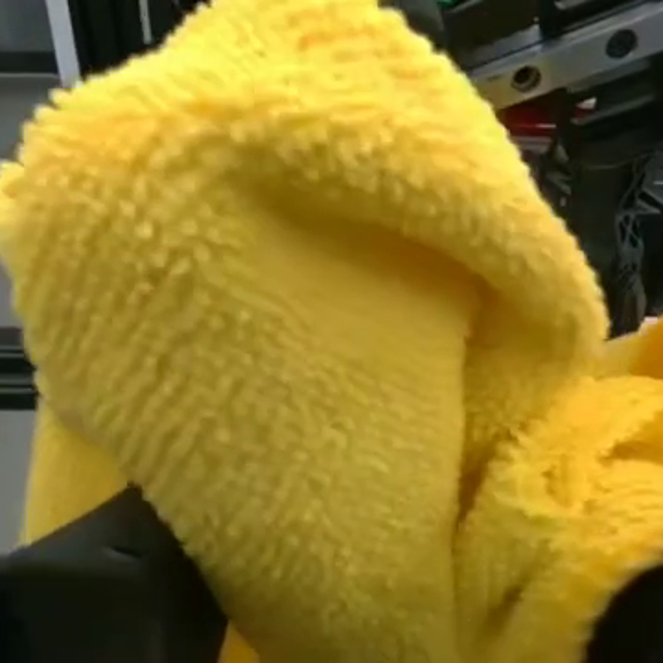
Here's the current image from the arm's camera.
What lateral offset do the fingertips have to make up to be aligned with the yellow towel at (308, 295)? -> 12 mm left to line up with the yellow towel at (308, 295).
